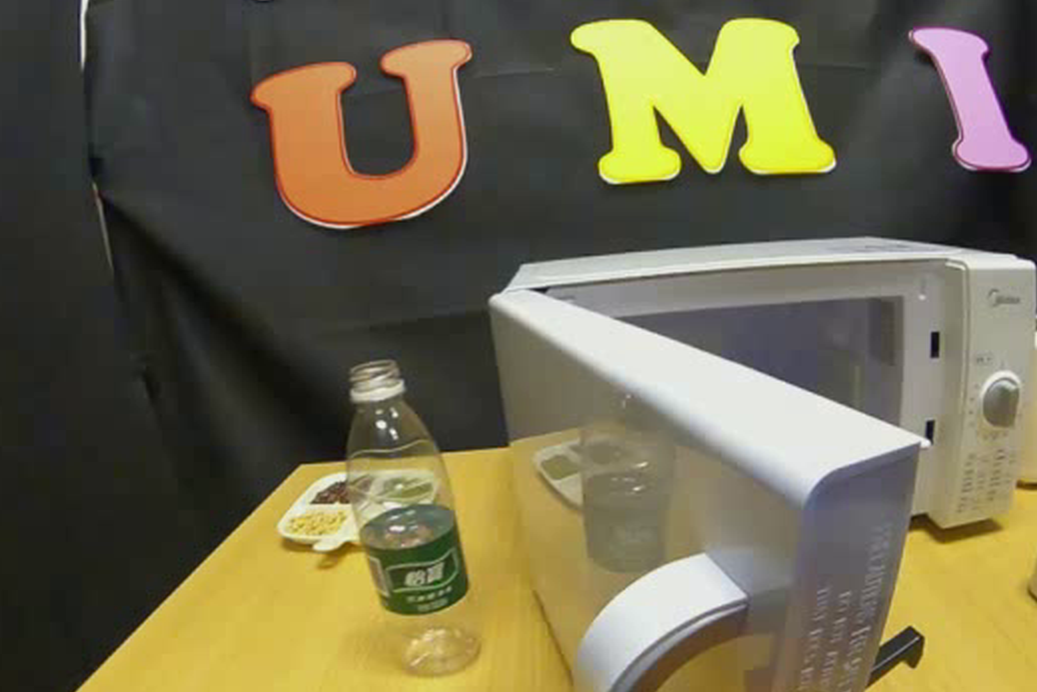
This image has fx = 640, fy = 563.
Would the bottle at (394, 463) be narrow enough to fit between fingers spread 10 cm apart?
yes
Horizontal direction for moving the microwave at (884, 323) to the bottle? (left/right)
left
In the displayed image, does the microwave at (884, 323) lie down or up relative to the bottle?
up
